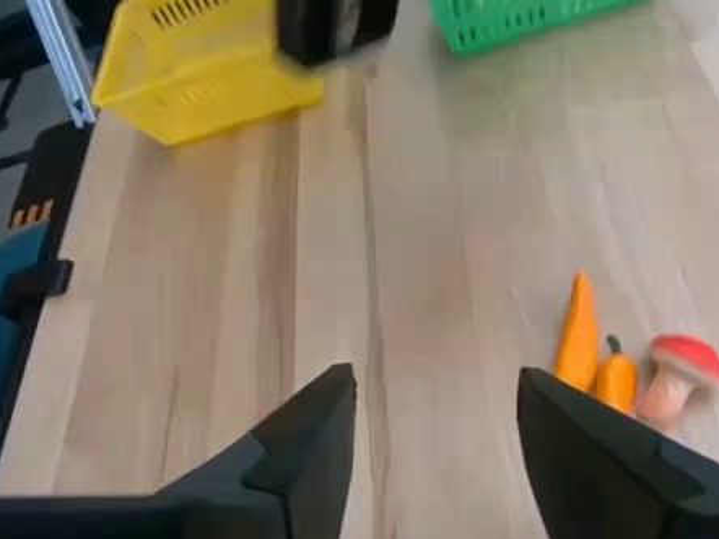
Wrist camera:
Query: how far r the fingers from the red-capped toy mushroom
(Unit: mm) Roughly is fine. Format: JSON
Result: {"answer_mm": 129}
